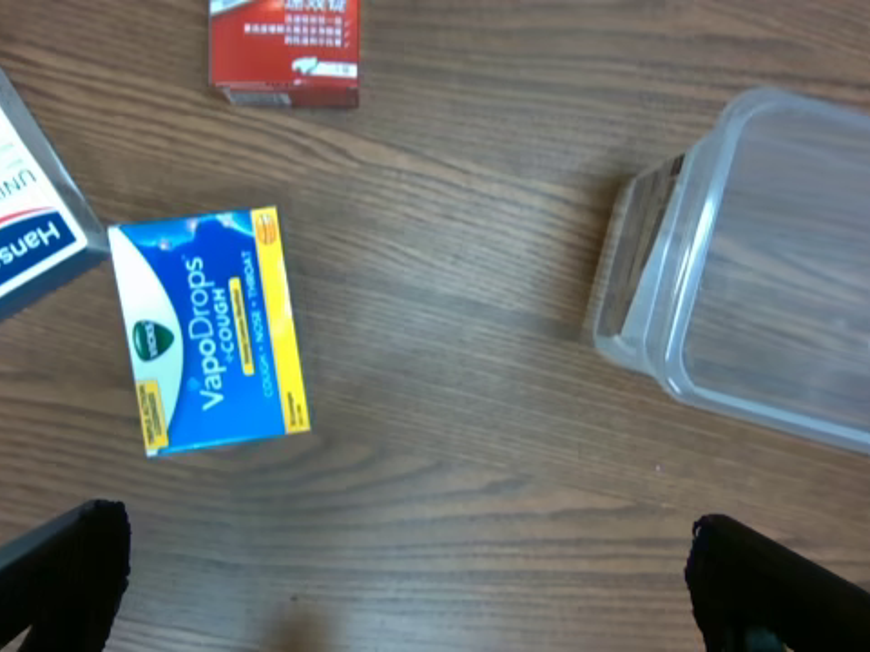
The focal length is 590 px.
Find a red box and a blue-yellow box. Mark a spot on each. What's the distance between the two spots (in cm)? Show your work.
Red box: at (285, 42), depth ≈ 27.7 cm
Blue-yellow box: at (205, 296), depth ≈ 28.2 cm
Gap across the image ≈ 12.6 cm
Depth gap = 28.2 - 27.7 = 0.5 cm
Straight-line distance = √(gap across the image² + depth gap²) = √(12.6² + 0.5²) = 12.6 cm
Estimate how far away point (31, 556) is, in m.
0.071
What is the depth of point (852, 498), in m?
0.356
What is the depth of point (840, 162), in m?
0.281
